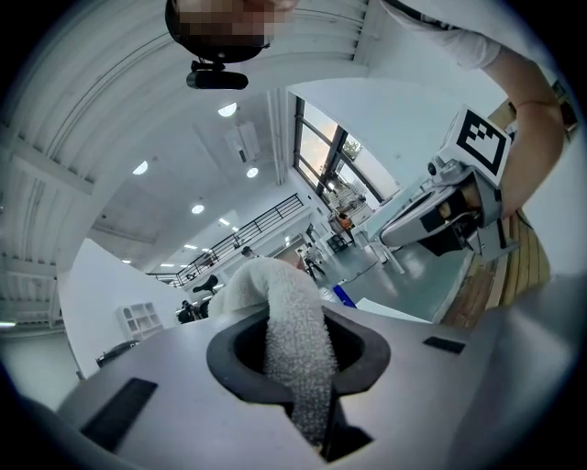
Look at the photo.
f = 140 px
<question>What's the 3D distance pixel x=361, y=115 to pixel x=348, y=137?</question>
<answer>110 cm</answer>
<question>What's the 3D distance pixel x=174, y=159 to pixel x=272, y=184?</question>
<answer>503 cm</answer>
<question>What's the 3D distance pixel x=412, y=284 to pixel x=350, y=292?</question>
<answer>99 cm</answer>
<question>depth of pixel x=412, y=284</question>
<answer>113 cm</answer>
<question>Say the depth of pixel x=350, y=292.</question>
<answer>197 cm</answer>
